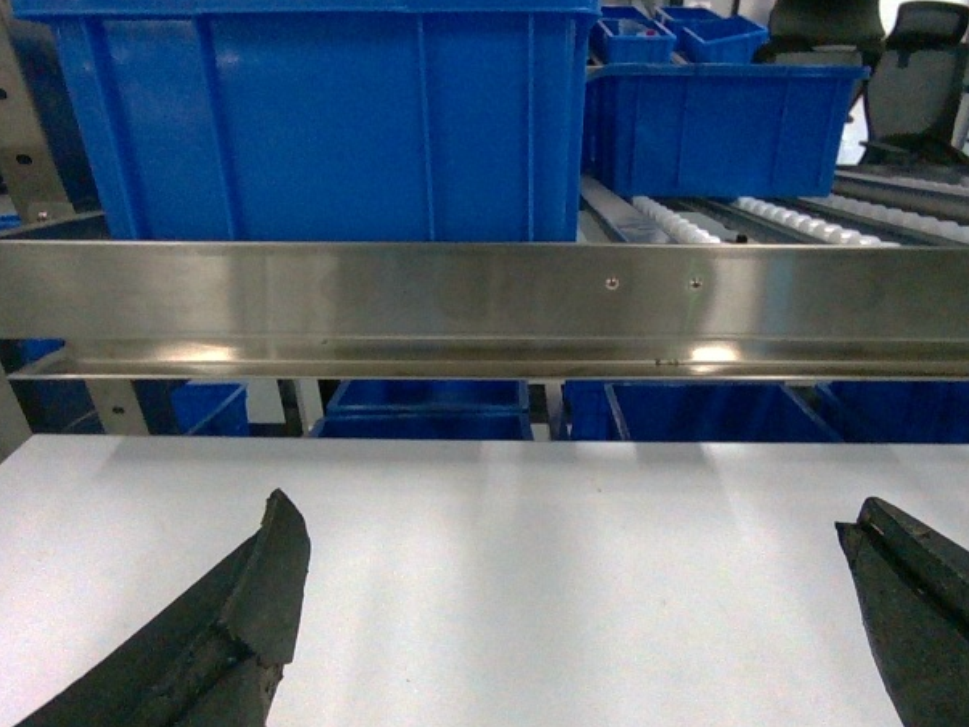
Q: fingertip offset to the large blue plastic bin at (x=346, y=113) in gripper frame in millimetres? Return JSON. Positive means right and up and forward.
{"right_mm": -119, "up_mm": 7, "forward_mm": 368}
